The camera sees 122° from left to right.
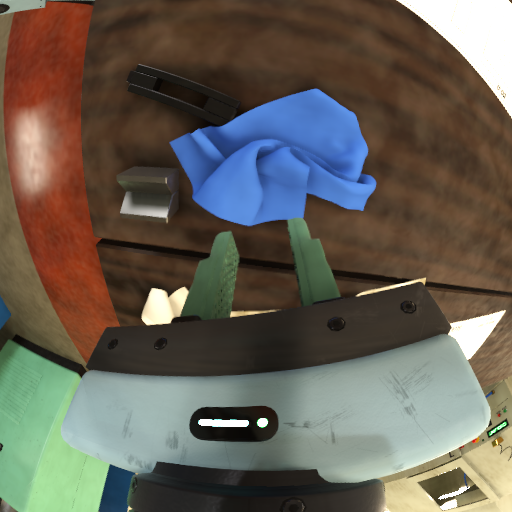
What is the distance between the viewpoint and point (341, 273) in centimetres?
33.5

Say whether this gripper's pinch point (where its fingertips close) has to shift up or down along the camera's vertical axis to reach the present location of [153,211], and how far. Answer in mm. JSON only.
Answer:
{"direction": "up", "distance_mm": 37}

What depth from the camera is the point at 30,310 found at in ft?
5.87

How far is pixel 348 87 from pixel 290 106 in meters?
0.07

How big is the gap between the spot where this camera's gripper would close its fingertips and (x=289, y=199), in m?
0.13

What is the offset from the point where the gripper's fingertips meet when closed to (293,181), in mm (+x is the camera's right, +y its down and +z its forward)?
(33, -63, 76)

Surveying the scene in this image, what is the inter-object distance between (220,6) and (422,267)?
1.418 ft

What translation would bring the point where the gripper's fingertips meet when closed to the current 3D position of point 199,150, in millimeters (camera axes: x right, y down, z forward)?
(-63, -99, 77)

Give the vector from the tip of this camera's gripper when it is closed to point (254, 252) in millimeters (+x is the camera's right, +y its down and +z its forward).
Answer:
(-6, 7, 154)

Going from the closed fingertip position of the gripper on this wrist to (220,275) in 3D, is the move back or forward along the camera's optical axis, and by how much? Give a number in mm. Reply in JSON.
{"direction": "back", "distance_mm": 40}

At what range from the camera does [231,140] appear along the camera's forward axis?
0.736 ft

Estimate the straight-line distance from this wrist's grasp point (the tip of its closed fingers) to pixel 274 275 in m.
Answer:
0.18

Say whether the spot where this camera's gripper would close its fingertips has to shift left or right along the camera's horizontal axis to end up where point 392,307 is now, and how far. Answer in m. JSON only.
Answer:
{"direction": "right", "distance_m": 0.032}

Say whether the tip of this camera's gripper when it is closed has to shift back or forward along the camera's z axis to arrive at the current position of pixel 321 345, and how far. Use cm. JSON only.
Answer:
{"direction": "back", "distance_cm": 9.9}

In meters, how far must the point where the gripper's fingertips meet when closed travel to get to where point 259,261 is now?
0.18

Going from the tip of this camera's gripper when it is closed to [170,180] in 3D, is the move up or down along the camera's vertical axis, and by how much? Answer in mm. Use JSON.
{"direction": "up", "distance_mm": 67}

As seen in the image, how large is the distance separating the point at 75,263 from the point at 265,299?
1667 mm

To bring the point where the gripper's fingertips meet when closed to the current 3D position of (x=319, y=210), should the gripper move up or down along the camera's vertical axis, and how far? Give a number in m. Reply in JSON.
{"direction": "up", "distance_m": 0.042}

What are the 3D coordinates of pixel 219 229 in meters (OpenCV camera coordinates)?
(-0.045, -0.032, 0.290)

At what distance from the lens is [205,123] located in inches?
8.74
